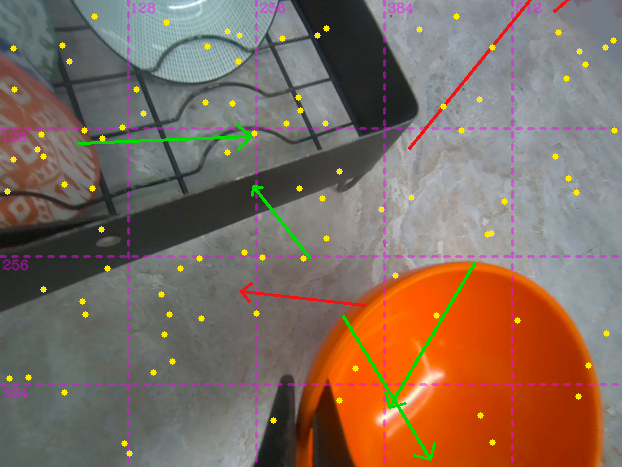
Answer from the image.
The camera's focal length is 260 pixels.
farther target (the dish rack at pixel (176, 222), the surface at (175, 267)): surface at (175, 267)
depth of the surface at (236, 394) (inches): 5.9
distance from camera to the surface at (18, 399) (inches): 4.9
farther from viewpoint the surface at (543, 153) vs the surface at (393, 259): surface at (543, 153)
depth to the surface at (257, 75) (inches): 8.1
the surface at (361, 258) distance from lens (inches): 7.6
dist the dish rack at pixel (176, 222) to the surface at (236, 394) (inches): 4.0
